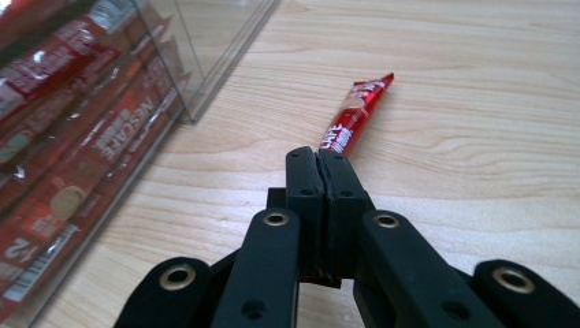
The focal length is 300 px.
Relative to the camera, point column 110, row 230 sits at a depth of 14.6 cm.
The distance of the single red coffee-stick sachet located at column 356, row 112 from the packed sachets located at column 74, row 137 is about 13.1 cm.
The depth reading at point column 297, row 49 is 22.8 cm.
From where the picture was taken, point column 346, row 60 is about 21.4 cm away.
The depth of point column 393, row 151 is 16.0 cm.
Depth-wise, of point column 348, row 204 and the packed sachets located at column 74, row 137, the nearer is point column 348, row 204.
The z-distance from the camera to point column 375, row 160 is 15.7 cm.
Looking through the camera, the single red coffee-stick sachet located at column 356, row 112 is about 15.9 cm away.
